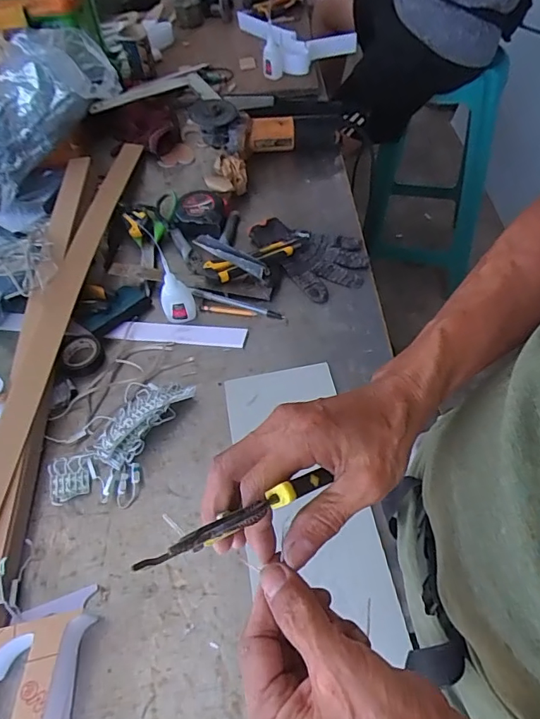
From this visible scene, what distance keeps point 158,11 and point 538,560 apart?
160.6 centimetres

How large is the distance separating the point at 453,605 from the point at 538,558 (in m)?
0.075

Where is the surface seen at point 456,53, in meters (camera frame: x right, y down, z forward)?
(0.423, -0.694, 1.085)

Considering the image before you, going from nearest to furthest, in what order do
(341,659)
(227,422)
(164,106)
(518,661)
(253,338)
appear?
(341,659) → (518,661) → (227,422) → (253,338) → (164,106)

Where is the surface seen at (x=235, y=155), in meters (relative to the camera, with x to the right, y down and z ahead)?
(-0.065, -0.384, 0.899)

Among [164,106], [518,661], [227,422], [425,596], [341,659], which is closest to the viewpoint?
[341,659]

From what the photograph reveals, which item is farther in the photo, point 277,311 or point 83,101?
point 83,101

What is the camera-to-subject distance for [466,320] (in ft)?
1.088

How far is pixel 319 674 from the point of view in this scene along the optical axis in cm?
22.1

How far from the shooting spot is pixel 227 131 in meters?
0.867

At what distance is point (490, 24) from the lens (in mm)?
1063

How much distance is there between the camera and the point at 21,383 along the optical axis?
2.013 ft

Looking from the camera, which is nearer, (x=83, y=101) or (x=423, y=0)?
(x=83, y=101)

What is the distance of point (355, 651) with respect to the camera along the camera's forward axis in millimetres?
227

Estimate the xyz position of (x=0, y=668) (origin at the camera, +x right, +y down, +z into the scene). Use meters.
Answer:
(-0.251, 0.289, 0.448)

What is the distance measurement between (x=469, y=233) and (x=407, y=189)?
0.914 feet

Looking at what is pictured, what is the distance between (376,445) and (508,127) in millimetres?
1628

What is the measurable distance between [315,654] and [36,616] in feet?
1.237

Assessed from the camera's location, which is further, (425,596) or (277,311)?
(277,311)

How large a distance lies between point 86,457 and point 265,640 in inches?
14.85

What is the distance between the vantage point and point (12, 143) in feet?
2.634

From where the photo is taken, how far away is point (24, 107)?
759 mm

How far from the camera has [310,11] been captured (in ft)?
4.362
